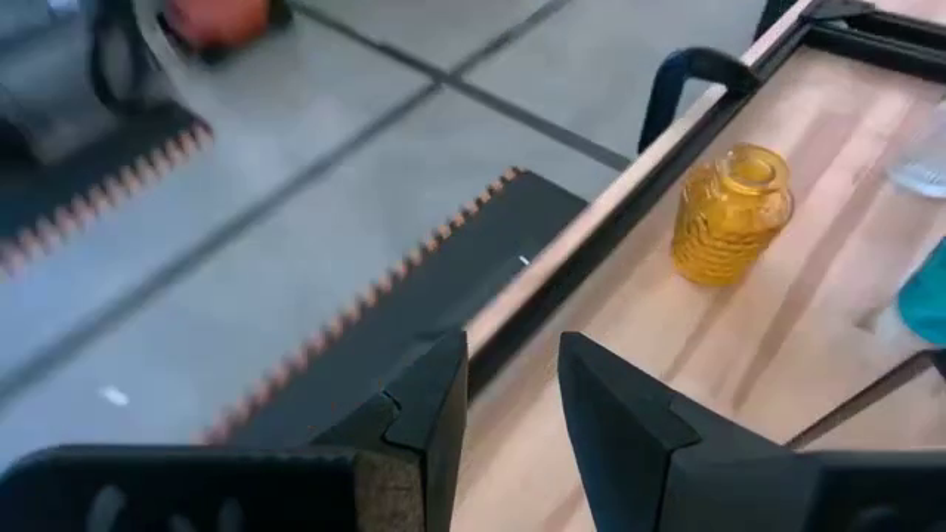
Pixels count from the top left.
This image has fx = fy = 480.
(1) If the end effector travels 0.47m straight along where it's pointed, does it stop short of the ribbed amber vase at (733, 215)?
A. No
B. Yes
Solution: A.
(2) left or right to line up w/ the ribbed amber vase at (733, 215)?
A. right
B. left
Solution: A.
